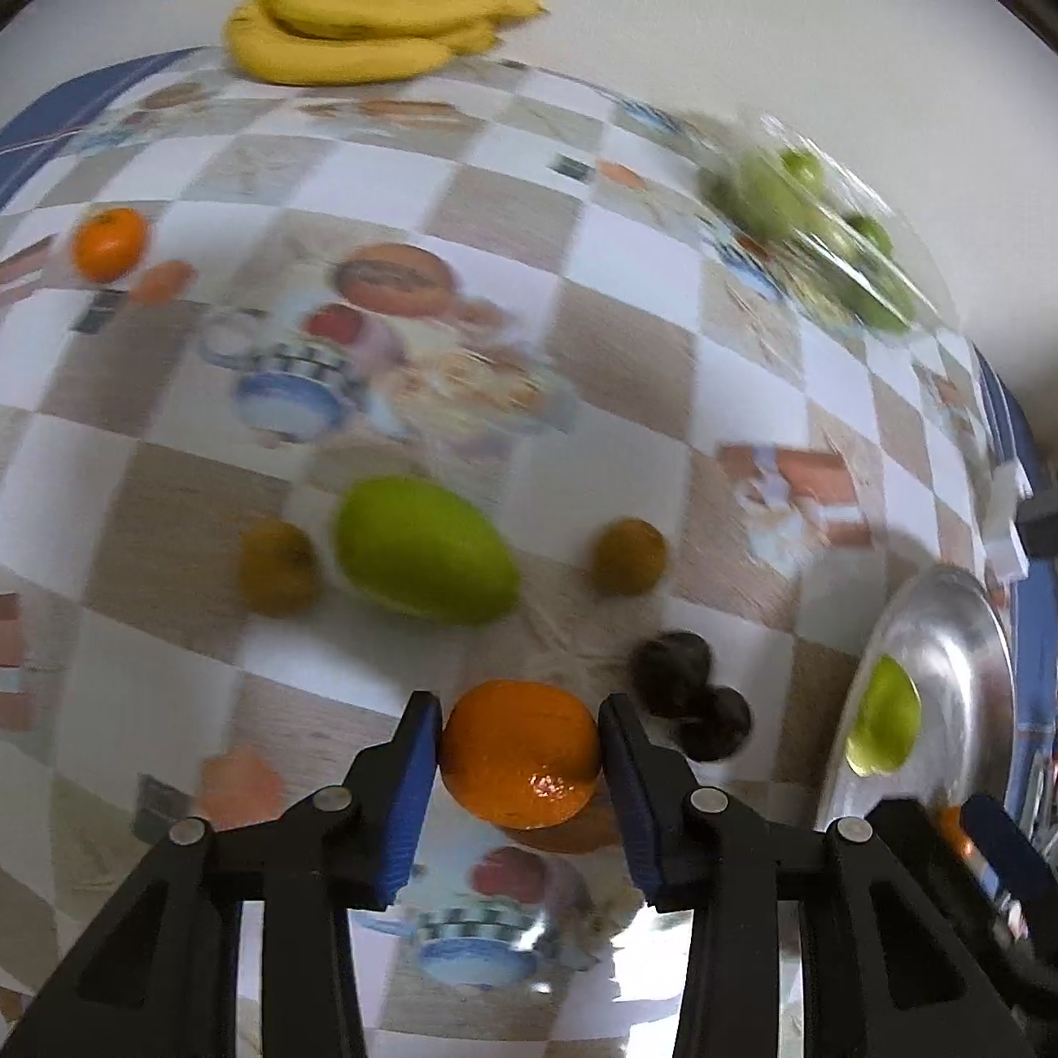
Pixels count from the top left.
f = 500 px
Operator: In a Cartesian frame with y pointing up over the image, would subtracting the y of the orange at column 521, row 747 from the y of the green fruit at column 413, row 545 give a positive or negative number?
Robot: Positive
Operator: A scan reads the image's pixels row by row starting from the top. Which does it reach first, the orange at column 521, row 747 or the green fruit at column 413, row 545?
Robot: The green fruit
